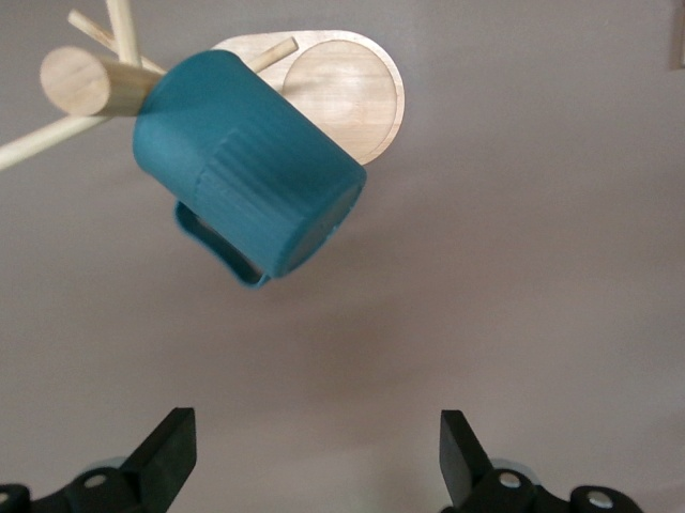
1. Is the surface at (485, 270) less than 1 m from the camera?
yes
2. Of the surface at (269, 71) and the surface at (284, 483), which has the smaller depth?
the surface at (269, 71)
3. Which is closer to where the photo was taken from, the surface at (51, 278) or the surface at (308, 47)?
the surface at (308, 47)
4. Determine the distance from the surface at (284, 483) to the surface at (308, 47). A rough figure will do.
0.58 m
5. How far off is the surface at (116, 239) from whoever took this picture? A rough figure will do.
0.47 m
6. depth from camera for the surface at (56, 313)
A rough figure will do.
0.49 m
